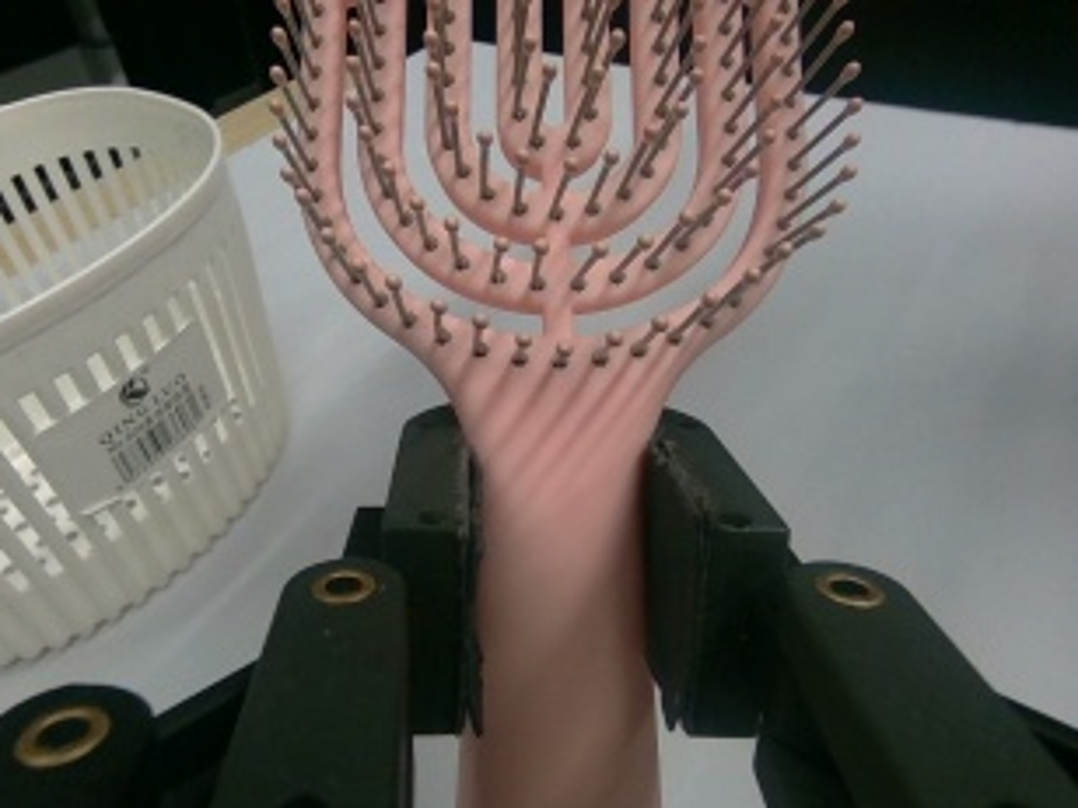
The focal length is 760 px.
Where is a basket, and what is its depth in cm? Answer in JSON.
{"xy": [15, 410], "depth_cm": 16.1}
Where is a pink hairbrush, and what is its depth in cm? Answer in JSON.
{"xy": [558, 390], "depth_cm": 8.2}
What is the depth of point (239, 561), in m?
0.230
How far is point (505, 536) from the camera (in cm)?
8.7
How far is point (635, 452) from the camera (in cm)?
8.7
